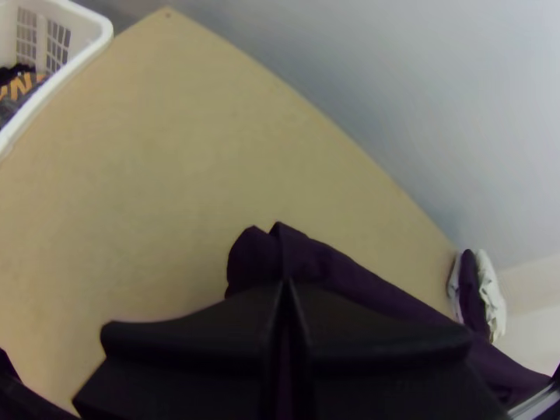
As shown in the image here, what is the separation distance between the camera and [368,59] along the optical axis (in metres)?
0.47

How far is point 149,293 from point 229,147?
202 millimetres

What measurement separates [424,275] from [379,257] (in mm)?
181

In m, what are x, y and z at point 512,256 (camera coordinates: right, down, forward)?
(1.010, 0.196, 0.824)

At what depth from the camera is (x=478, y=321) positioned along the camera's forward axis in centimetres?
54.0

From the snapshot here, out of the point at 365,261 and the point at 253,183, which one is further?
the point at 365,261

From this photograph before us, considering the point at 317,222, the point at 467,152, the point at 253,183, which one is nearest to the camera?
the point at 253,183

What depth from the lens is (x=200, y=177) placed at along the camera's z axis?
0.986ft

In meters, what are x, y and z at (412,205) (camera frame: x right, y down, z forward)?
(0.317, -0.011, 0.587)

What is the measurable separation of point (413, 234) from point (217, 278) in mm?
458

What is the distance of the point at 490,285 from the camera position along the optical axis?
53.5cm

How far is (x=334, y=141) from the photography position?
47.3 cm

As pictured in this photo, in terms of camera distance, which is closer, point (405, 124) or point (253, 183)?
point (253, 183)

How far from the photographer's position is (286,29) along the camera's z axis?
1.513 ft

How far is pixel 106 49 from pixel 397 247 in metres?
0.60

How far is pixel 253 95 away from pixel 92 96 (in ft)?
0.79

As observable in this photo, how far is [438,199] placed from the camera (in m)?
0.73

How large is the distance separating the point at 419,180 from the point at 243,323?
76.9 cm

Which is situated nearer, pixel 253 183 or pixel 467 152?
pixel 253 183

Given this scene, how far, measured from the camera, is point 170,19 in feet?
1.11

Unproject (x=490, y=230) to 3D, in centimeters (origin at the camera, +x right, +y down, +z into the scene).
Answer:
(76.8, 7.1, 75.8)

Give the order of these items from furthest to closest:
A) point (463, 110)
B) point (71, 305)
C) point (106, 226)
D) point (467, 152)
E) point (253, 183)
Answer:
point (467, 152), point (463, 110), point (253, 183), point (106, 226), point (71, 305)

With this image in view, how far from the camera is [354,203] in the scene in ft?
1.48
